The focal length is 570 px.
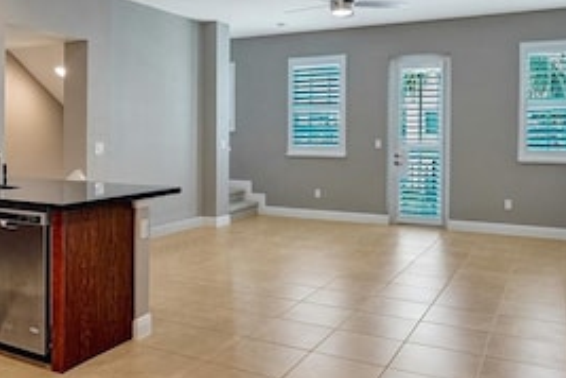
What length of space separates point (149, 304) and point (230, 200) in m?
4.96

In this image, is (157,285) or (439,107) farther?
(439,107)

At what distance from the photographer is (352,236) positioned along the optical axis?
749cm

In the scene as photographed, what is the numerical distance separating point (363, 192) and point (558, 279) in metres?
3.34

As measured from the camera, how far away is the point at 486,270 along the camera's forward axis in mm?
5875

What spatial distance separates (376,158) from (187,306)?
469cm

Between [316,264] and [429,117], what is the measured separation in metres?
3.30

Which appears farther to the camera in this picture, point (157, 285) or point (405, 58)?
point (405, 58)

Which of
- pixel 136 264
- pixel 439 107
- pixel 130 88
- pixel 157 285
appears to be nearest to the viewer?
pixel 136 264

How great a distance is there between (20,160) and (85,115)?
2.23m

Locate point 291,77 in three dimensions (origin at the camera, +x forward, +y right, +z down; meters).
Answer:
(8.93, 0.10, -1.80)

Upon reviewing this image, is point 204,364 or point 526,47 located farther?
point 526,47

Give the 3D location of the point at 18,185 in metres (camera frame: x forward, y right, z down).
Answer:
(4.08, -1.98, -0.03)

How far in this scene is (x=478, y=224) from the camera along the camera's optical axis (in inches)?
314

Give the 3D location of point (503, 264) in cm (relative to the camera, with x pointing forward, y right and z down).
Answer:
(616, 222, 73)

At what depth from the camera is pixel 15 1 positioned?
4.62 metres

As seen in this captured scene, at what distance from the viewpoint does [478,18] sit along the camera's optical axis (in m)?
7.66

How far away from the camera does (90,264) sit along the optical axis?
11.0 ft

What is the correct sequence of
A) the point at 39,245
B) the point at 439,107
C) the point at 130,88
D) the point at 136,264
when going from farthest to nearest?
1. the point at 439,107
2. the point at 130,88
3. the point at 136,264
4. the point at 39,245

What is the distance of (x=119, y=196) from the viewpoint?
11.1ft

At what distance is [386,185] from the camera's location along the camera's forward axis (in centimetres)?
841

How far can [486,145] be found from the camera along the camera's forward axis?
7.80 metres

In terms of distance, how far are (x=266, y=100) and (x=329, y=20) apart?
1.93m
